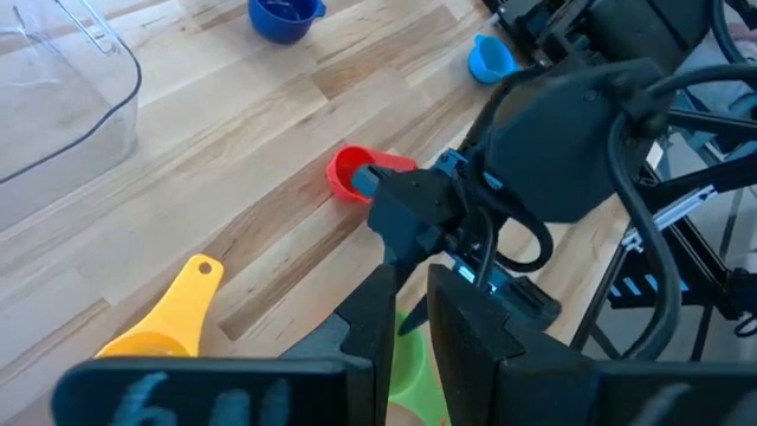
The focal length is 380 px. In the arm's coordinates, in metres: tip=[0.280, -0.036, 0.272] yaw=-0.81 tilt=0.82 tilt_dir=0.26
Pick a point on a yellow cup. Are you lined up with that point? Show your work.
Yellow cup: at (163, 336)
Going straight down, the gripper lands at: (250, 330)
Error right in the picture ≈ -0.068 m
Error up in the picture ≈ -0.008 m
Picture right, in the arm's axes = (cos(yaw), sin(yaw)) = (cos(-0.81), sin(-0.81)) = (0.689, -0.724)
Picture up, in the arm's axes = (-sin(yaw), cos(yaw)) = (0.724, 0.689)
Move = error right × picture right + error up × picture up = -0.068 × (0.689, -0.724) + (-0.008) × (0.724, 0.689) = (-0.053, 0.044) m
Target = tip + move = (0.280, -0.036) + (-0.053, 0.044) = (0.227, 0.008) m
Length of the move = √((-0.053)² + 0.044²) = 0.069 m
Lined up (within 0.02 m)? 0.069 ≥ 0.02, so no
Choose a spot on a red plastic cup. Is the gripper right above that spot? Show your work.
Red plastic cup: at (353, 157)
Going straight down, the gripper lands at: (250, 330)
Error right in the picture ≈ 0.085 m
Error up in the picture ≈ 0.184 m
Picture right, in the arm's axes = (cos(yaw), sin(yaw)) = (cos(-0.81), sin(-0.81)) = (0.689, -0.724)
Picture up, in the arm's axes = (-sin(yaw), cos(yaw)) = (0.724, 0.689)
Move = error right × picture right + error up × picture up = 0.085 × (0.689, -0.724) + 0.184 × (0.724, 0.689) = (0.192, 0.065) m
Target = tip + move = (0.280, -0.036) + (0.192, 0.065) = (0.472, 0.029) m
Length of the move = √(0.192² + 0.065²) = 0.203 m
Lined up (within 0.02 m)? 0.203 ≥ 0.02, so no
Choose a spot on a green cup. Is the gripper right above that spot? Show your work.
Green cup: at (416, 394)
Going straight down, the gripper lands at: (250, 330)
Error right in the picture ≈ 0.144 m
Error up in the picture ≈ -0.055 m
Picture right, in the arm's axes = (cos(yaw), sin(yaw)) = (cos(-0.81), sin(-0.81)) = (0.689, -0.724)
Picture up, in the arm's axes = (-sin(yaw), cos(yaw)) = (0.724, 0.689)
Move = error right × picture right + error up × picture up = 0.144 × (0.689, -0.724) + (-0.055) × (0.724, 0.689) = (0.059, -0.142) m
Target = tip + move = (0.280, -0.036) + (0.059, -0.142) = (0.339, -0.178) m
Length of the move = √(0.059² + (-0.142)²) = 0.154 m
Lined up (within 0.02 m)? 0.154 ≥ 0.02, so no
